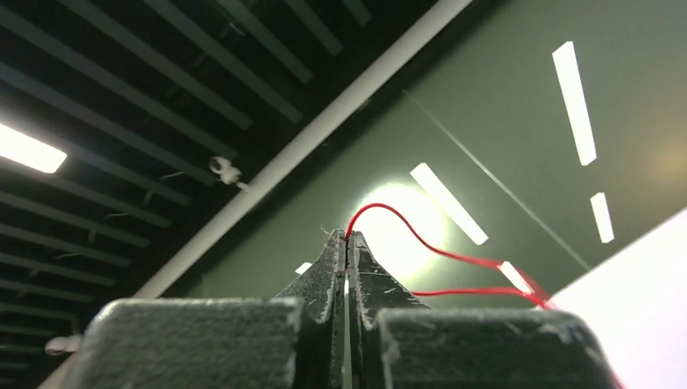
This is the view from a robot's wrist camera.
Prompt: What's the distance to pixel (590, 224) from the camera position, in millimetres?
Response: ~937 millimetres

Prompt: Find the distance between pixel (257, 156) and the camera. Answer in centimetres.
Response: ~156.9 centimetres

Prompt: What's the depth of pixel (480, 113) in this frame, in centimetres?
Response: ~114.4 centimetres

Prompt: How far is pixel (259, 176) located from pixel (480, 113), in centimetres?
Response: ~92.3 centimetres

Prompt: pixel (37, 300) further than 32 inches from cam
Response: yep

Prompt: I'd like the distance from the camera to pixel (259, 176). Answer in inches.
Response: ~60.0 inches

